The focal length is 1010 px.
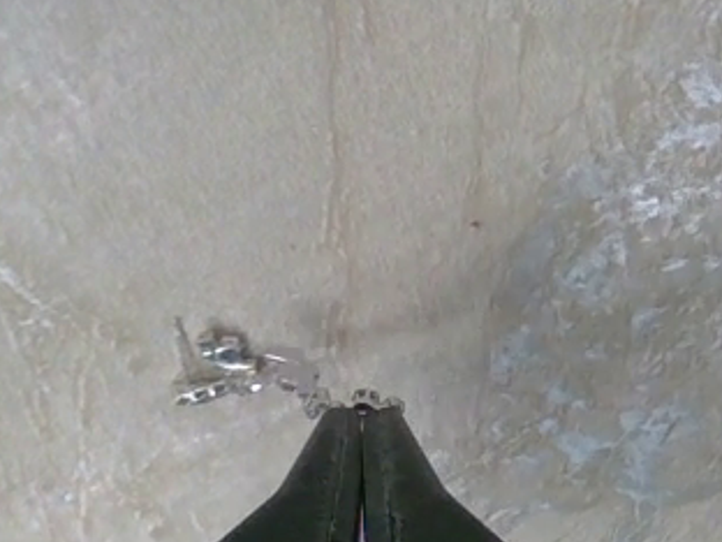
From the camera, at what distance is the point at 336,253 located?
16.4 centimetres

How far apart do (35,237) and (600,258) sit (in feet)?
0.302

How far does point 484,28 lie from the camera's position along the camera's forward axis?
0.151 metres

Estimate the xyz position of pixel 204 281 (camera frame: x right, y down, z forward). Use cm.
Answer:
(-2.6, 0.2, 16.7)

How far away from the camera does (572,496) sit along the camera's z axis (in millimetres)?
176

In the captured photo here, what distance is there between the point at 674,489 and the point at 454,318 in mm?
51

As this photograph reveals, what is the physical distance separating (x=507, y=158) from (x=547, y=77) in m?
0.014

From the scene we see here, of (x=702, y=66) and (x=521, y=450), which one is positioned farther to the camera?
(x=521, y=450)

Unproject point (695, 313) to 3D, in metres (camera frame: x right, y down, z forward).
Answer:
(0.055, 0.007, 0.164)

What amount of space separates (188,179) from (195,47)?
21 mm

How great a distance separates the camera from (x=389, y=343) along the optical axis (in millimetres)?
169

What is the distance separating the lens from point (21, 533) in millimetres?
186

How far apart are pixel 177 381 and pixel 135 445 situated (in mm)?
16

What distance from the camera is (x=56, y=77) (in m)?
0.157

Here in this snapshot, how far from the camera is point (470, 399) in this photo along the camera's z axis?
171 mm

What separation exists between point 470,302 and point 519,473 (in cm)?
3.4

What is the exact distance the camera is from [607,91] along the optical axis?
15.3 cm

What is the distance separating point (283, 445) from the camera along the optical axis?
0.176 metres

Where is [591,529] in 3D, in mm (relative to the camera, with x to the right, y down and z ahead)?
(42, 47, 178)
